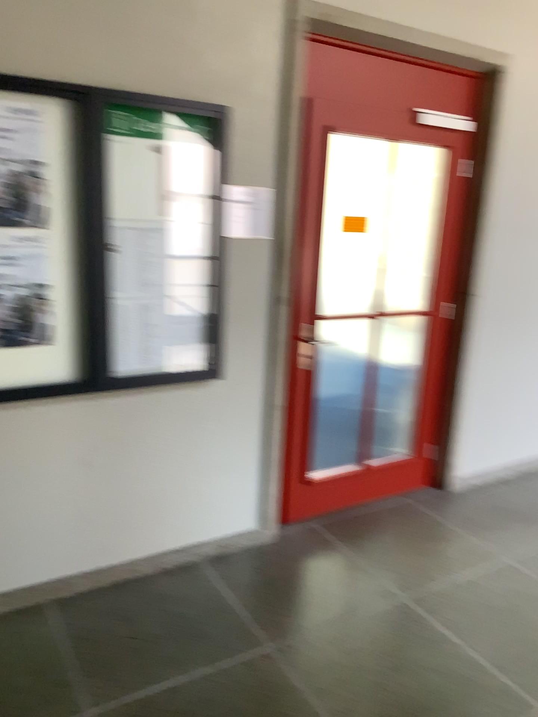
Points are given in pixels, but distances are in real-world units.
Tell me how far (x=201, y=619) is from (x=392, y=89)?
2.55 metres

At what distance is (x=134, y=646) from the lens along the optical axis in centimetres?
220

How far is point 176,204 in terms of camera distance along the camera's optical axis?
2.42 metres

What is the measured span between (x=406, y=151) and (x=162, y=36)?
1.48 metres

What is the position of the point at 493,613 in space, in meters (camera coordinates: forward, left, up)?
(2.52, -0.95, -1.11)

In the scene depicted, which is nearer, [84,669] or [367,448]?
[84,669]

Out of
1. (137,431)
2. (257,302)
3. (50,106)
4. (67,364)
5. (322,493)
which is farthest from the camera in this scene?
(322,493)

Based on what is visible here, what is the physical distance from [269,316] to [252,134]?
816 millimetres

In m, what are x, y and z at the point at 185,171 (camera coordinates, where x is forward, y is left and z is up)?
(2.38, 0.33, 0.72)

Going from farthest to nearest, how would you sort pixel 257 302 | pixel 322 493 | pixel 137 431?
pixel 322 493 → pixel 257 302 → pixel 137 431

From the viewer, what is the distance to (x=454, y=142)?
3.22 m

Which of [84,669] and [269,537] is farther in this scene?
[269,537]

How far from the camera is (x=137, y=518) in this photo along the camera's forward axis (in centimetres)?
263

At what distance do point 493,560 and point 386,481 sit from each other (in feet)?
2.41

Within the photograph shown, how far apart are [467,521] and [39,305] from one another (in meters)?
2.50

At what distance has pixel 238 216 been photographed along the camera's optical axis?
2.63 m

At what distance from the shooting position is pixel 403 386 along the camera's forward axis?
360 cm

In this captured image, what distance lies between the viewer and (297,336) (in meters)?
2.83

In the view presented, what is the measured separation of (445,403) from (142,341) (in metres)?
2.05

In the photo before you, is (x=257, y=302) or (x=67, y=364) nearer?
(x=67, y=364)

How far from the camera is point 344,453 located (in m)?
3.43

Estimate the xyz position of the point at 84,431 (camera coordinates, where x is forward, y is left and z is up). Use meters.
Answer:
(2.42, 0.75, -0.33)

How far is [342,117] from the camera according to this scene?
2729mm
